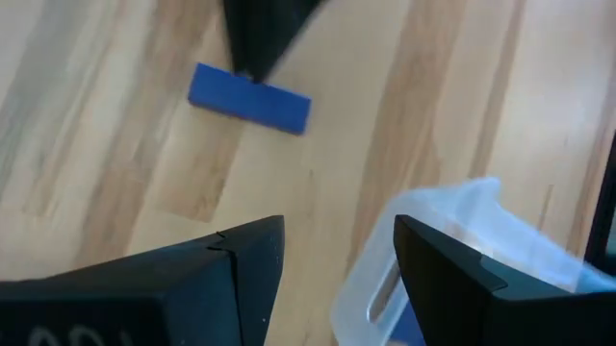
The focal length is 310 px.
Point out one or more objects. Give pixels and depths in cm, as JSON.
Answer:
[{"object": "dark blue block", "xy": [250, 96], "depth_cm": 20.0}]

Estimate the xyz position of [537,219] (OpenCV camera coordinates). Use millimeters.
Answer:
(199, 38, 271)

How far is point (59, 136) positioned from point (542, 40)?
377 mm

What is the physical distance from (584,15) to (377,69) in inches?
8.55

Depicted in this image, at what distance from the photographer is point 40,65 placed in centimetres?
18.1

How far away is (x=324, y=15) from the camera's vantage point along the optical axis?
0.223 metres

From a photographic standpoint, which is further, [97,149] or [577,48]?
[577,48]

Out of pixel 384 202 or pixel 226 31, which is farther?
pixel 384 202

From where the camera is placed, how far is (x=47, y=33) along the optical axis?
182mm

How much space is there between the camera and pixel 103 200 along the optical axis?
0.189m

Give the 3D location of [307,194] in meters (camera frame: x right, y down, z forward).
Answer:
(-0.002, 0.013, 0.220)

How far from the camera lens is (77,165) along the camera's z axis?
186 millimetres

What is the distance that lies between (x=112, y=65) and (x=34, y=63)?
0.133ft

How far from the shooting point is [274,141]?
0.214 m

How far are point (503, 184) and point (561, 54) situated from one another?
0.133 meters

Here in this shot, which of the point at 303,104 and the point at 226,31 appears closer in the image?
the point at 226,31

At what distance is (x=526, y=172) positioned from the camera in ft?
0.876

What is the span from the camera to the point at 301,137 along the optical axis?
21.9 centimetres
